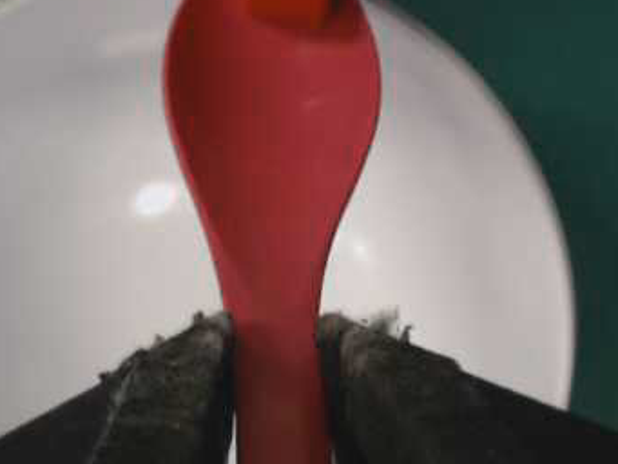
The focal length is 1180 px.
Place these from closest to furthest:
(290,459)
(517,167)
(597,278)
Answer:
1. (290,459)
2. (517,167)
3. (597,278)

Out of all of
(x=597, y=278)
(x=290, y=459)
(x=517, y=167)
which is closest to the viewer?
(x=290, y=459)

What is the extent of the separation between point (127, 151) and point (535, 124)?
10.6 cm

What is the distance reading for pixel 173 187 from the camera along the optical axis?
28.4cm

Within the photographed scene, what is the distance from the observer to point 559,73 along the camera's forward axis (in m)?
0.310

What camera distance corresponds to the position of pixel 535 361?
24.8 centimetres

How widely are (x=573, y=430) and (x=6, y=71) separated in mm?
173

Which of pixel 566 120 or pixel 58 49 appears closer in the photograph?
pixel 58 49

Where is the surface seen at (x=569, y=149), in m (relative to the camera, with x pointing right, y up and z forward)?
(0.066, 0.021, 0.309)

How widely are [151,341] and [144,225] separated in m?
0.028

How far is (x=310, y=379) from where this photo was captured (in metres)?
0.157

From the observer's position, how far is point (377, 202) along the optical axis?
27.4 centimetres

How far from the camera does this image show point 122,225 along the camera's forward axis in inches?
11.20

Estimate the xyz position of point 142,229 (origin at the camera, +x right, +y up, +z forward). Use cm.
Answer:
(-4.1, 0.1, 28.6)

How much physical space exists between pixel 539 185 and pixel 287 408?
0.105 m

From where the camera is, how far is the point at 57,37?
0.799 ft

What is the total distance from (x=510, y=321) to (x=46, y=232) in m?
0.110

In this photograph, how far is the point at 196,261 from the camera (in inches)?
11.30

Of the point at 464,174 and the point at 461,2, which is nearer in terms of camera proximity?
the point at 464,174

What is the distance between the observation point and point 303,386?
0.157 metres

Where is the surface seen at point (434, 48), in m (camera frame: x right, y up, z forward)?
(0.025, 0.036, 0.240)

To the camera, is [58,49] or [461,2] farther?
[461,2]

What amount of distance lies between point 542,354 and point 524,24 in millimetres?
101
